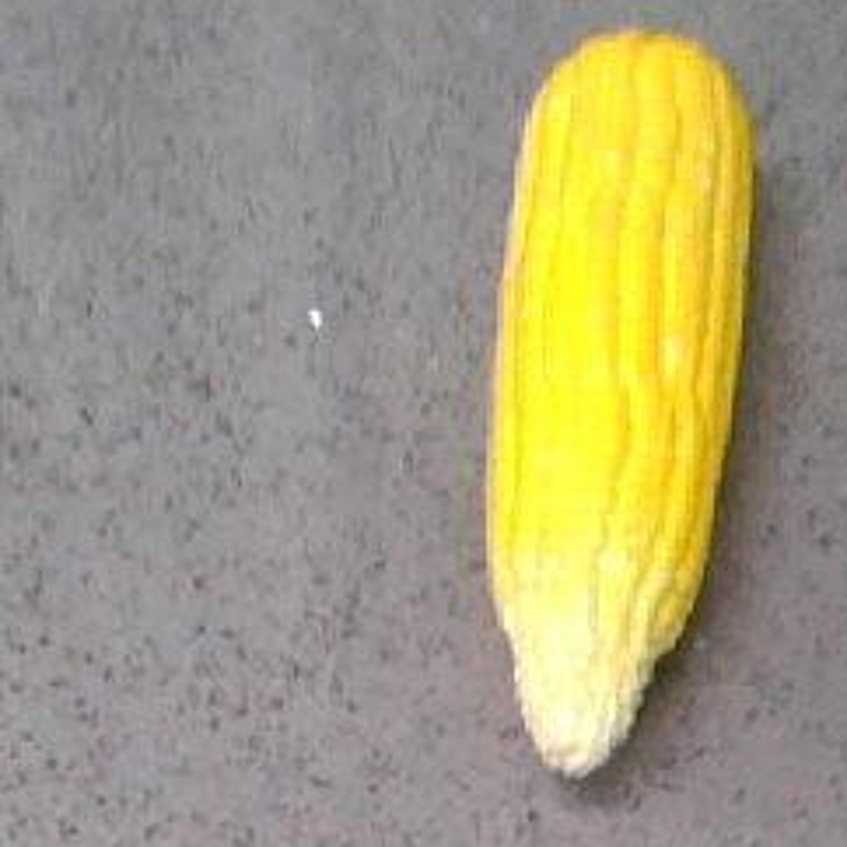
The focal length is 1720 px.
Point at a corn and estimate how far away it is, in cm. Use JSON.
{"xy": [628, 222], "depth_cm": 34.6}
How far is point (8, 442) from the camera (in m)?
0.371
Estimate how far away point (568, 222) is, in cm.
34.9
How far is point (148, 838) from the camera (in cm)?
31.4
